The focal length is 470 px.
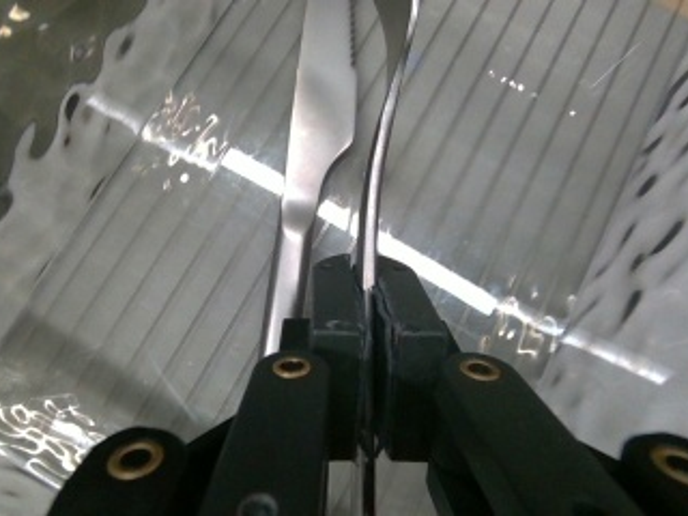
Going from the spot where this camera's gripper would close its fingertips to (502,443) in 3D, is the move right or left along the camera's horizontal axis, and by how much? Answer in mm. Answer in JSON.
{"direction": "right", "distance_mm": 17}

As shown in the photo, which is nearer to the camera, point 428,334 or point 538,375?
point 428,334

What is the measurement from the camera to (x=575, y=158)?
0.160 metres

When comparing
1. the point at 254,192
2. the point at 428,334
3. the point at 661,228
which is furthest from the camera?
the point at 254,192

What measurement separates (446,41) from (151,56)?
0.336ft

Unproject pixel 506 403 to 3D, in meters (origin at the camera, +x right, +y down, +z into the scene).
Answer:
(0.021, 0.019, 0.063)

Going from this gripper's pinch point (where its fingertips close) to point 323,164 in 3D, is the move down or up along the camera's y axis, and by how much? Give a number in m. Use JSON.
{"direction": "up", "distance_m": 0.037}

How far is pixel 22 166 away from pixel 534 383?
0.580 ft

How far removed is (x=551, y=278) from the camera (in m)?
0.152

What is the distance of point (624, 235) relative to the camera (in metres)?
0.144

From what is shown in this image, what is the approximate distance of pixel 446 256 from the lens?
0.151 m

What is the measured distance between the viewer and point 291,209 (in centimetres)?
14.8

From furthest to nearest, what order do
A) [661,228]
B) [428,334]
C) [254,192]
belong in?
[254,192] > [661,228] > [428,334]

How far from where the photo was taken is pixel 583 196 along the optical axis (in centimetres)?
15.8

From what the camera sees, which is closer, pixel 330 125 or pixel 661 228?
pixel 661 228

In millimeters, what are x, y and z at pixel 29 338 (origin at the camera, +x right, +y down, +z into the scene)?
(-97, 25, 137)

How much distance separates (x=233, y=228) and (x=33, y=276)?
0.212ft

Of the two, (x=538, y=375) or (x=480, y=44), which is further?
(x=480, y=44)

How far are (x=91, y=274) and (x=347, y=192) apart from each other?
0.085m

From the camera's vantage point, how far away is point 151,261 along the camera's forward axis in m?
0.143

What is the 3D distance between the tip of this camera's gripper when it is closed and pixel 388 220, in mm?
45

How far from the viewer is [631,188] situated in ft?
0.511

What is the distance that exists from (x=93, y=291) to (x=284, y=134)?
0.079 meters

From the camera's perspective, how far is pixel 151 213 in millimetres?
146

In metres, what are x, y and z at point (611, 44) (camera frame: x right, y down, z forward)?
(0.094, -0.075, 0.170)

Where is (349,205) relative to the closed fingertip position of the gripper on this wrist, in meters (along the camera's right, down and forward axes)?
(0.001, -0.023, 0.038)
